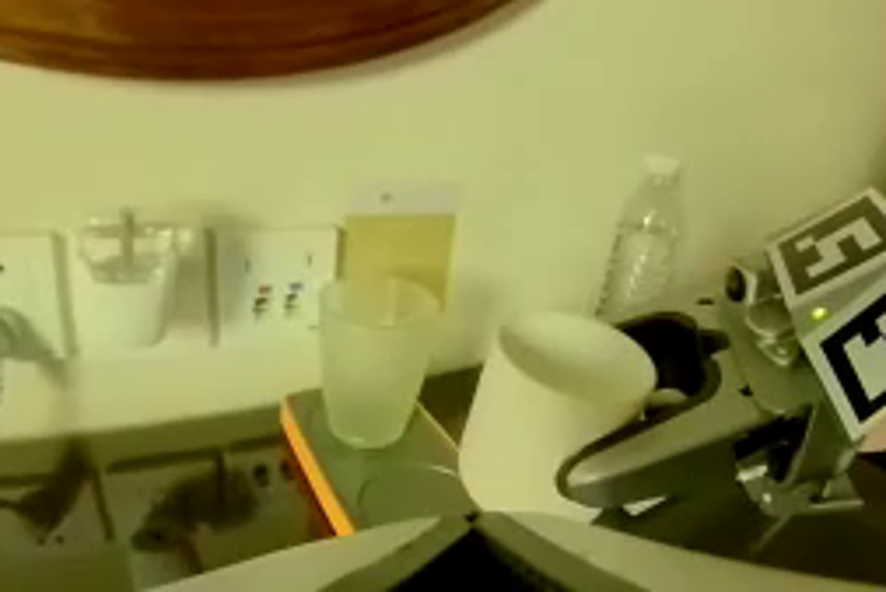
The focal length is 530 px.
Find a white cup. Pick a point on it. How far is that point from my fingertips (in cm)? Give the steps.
Where the fingertips would meet: at (504, 489), depth ≈ 11.0 cm
White cup: at (604, 376), depth ≈ 26.3 cm
Ahead = object depth - fingertip depth = 26.3 - 11.0 = 15.3 cm
Right of the fingertips ≈ 6.2 cm
Down from the fingertips ≈ 1.4 cm
Total distance = √(ahead² + right² + down²) = √(15.3² + 6.2² + 1.4²) = 16.6 cm
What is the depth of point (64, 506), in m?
0.255
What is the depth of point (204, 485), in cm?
30.4
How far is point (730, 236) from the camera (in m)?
0.747
